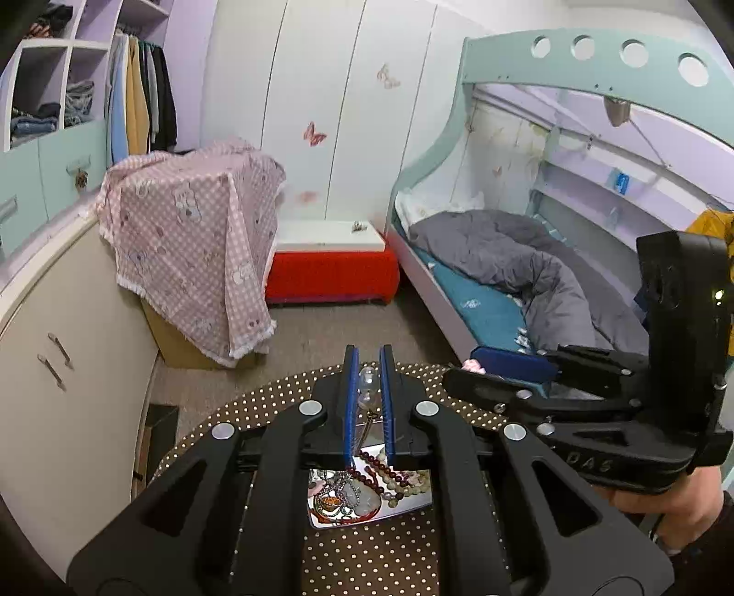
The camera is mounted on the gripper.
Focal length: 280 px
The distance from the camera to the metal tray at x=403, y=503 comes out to 8.8 inches.
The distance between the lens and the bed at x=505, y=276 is 43.6 inches.
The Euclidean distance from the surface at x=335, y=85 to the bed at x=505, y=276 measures 48.7 inches.
